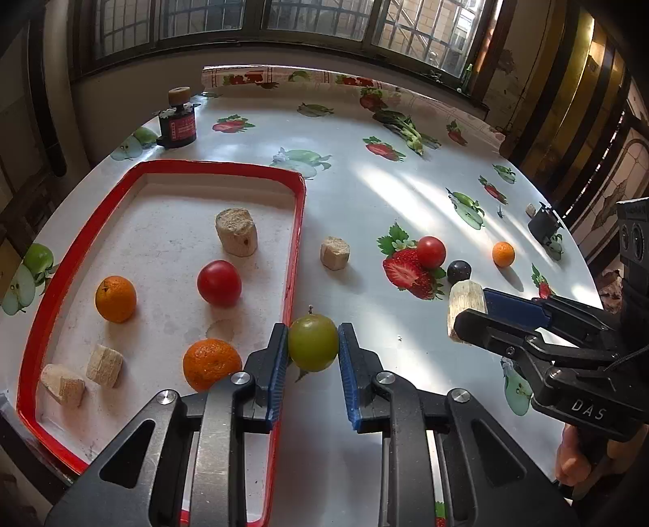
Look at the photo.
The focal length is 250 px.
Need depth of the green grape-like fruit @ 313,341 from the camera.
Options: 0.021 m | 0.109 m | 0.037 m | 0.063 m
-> 0.109 m
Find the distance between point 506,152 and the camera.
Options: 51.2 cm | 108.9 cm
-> 108.9 cm
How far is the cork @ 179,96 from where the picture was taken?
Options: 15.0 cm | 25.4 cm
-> 25.4 cm
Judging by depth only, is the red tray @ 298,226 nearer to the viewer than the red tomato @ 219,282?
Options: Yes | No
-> No
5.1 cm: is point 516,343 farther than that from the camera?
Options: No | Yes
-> Yes
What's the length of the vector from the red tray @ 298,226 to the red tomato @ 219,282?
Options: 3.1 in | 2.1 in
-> 3.1 in
